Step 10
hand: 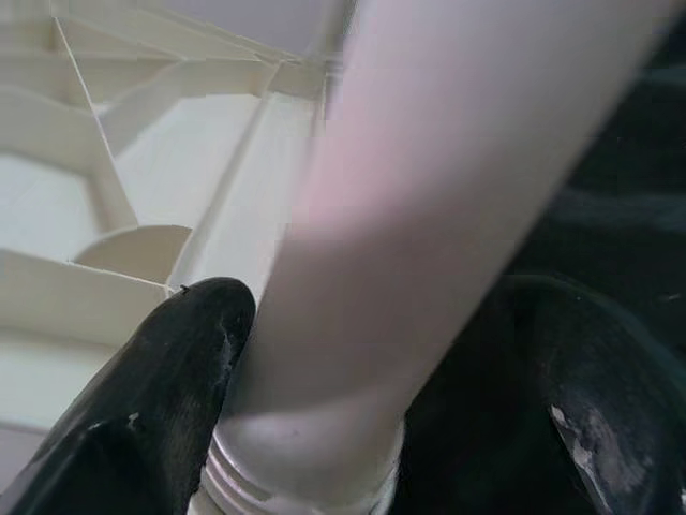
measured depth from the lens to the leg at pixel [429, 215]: 6.5 centimeters.
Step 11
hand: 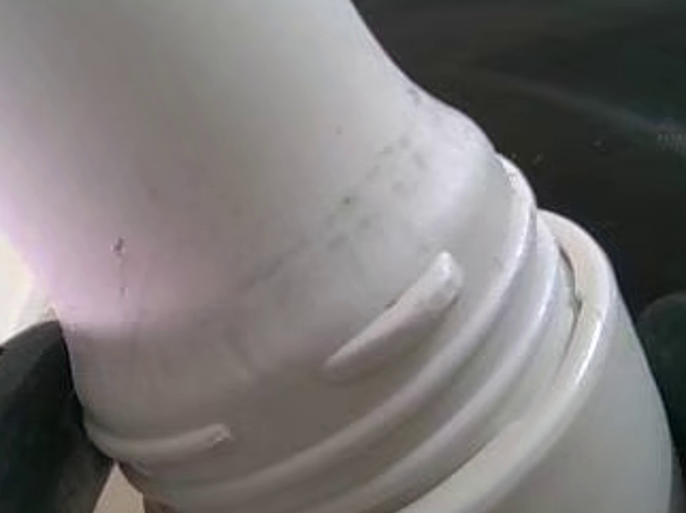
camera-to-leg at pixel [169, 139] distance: 6.4 centimeters.
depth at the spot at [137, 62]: 6.3 centimeters.
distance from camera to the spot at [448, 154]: 7.0 centimeters.
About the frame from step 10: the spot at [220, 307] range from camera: 7.9 centimeters.
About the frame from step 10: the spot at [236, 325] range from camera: 8.1 centimeters.
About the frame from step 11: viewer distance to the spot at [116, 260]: 6.9 centimeters.
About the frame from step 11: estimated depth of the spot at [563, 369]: 7.3 centimeters.
